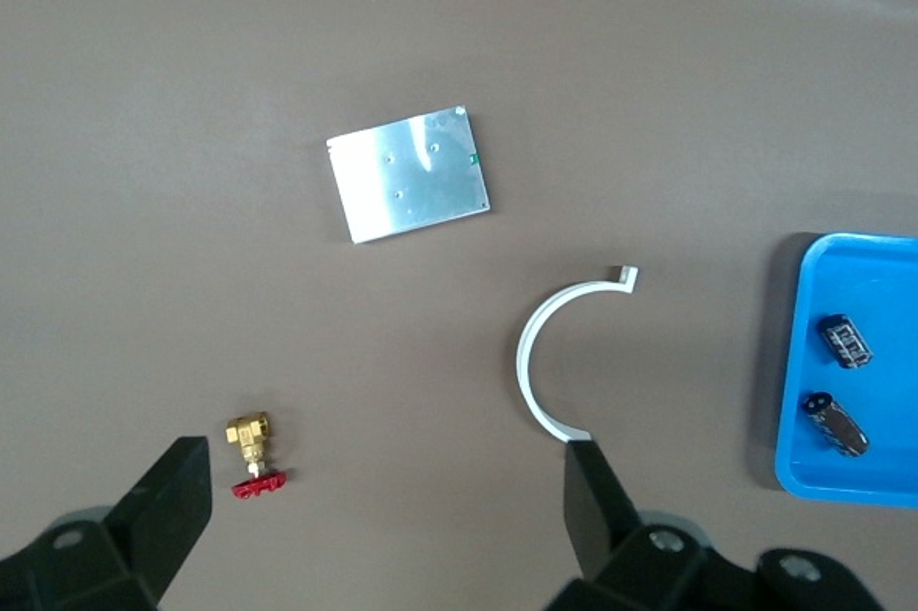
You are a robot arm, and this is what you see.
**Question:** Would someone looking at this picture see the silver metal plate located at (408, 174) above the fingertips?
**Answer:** yes

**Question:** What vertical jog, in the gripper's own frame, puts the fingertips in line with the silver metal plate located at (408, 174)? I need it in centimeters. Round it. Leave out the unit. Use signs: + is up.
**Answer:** 9

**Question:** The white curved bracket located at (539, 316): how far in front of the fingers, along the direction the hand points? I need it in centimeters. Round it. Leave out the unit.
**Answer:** 41

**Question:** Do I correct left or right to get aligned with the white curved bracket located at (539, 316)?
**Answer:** right

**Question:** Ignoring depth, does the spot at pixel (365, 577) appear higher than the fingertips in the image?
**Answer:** no

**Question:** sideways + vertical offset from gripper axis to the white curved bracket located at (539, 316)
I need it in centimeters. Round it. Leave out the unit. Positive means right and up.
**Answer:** 12, -4

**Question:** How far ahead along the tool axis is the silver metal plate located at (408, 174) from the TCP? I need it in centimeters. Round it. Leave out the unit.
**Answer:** 40

